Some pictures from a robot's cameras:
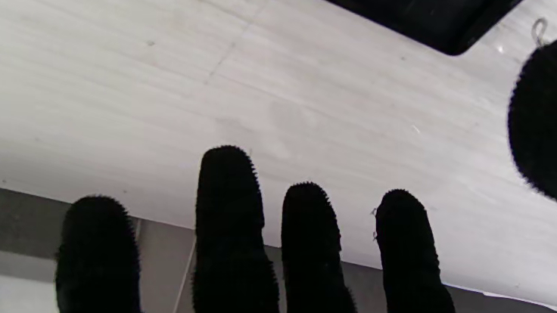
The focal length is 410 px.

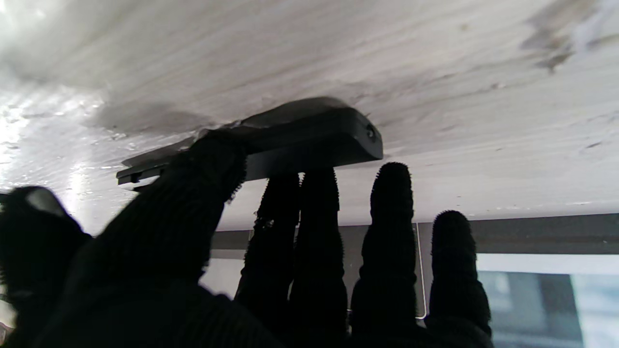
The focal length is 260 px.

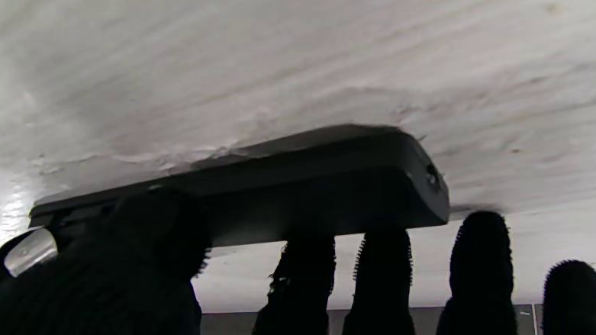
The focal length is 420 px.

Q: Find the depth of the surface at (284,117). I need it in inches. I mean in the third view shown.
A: 3.6
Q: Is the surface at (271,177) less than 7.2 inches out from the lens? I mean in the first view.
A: no
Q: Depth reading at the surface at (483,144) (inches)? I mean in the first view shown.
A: 8.0
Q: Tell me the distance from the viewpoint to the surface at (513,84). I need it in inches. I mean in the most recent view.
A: 3.0
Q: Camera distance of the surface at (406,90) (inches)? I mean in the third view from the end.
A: 6.9
